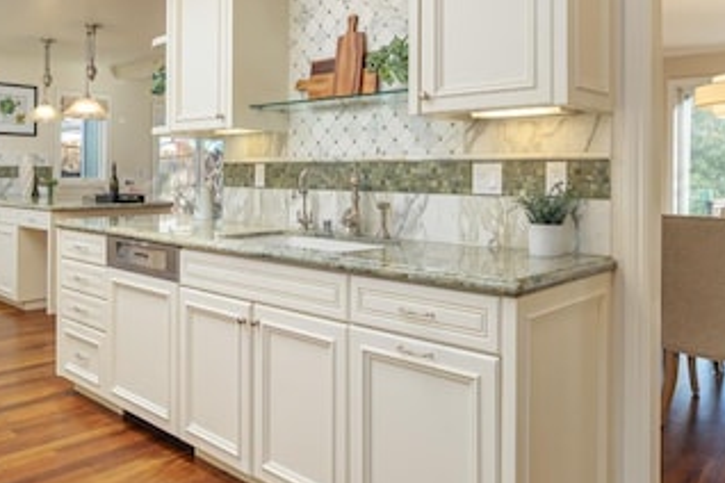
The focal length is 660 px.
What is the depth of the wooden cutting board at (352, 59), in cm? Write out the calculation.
Endpoints: (355, 14), (346, 96)
Real size ≈ 34.4 cm
Size in the image = √((355 - 346)² + (96 - 14)²) = 82 px
Depth = focal length × real size / size in the image = 660 × 34.4 / 82 = 276.9 cm
